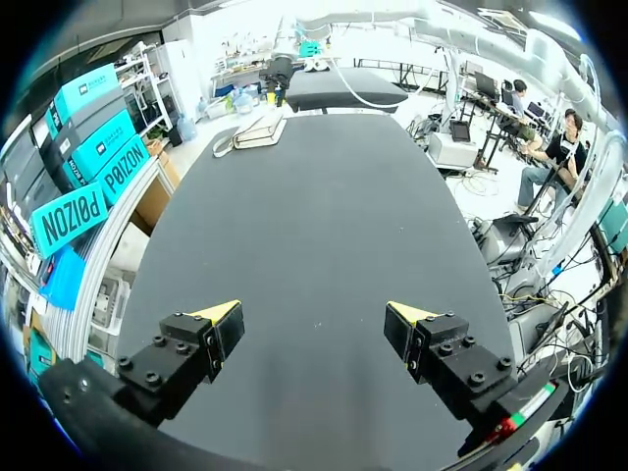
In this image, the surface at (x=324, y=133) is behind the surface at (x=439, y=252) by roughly 28.1cm.
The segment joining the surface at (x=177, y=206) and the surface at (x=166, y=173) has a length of 67.2cm.
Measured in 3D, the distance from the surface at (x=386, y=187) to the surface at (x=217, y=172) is 43.4cm.
